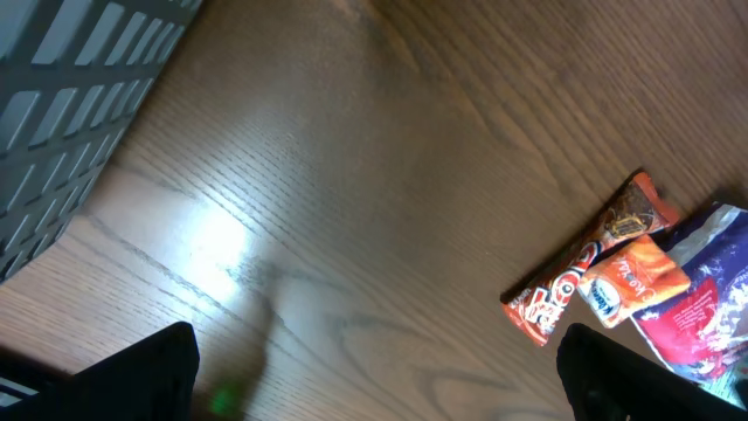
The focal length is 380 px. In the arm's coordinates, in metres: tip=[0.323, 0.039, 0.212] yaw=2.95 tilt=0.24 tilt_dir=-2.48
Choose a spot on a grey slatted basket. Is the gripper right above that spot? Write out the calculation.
Grey slatted basket: pixel (87, 48)
Where the gripper would land: (332, 177)
Error right in the picture ~ -0.093 m
Error up in the picture ~ 0.077 m
Picture right, in the arm's axes = (cos(yaw), sin(yaw)) = (cos(2.95), sin(2.95)) = (-0.982, 0.190)
Picture up, in the arm's axes = (-sin(yaw), cos(yaw)) = (-0.190, -0.982)
Move = error right * picture right + error up * picture up = -0.093 * (-0.982, 0.190) + 0.077 * (-0.190, -0.982) = (0.077, -0.093) m
Goal = tip + move = (0.323, 0.039) + (0.077, -0.093) = (0.400, -0.054) m
Length of the move = sqrt(0.077**2 + (-0.093)**2) = 0.121 m
Lined up (within 0.02 m)? 0.121 >= 0.02, so no
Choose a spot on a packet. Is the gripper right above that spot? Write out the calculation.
Packet: pixel (635, 215)
Where the gripper would land: (332, 177)
Error right in the picture ~ 0.257 m
Error up in the picture ~ -0.033 m
Picture right, in the arm's axes = (cos(yaw), sin(yaw)) = (cos(2.95), sin(2.95)) = (-0.982, 0.190)
Picture up, in the arm's axes = (-sin(yaw), cos(yaw)) = (-0.190, -0.982)
Move = error right * picture right + error up * picture up = 0.257 * (-0.982, 0.190) + (-0.033) * (-0.190, -0.982) = (-0.246, 0.081) m
Goal = tip + move = (0.323, 0.039) + (-0.246, 0.081) = (0.077, 0.120) m
Length of the move = sqrt((-0.246)**2 + 0.081**2) = 0.259 m
Lined up (within 0.02 m)? 0.259 >= 0.02, so no
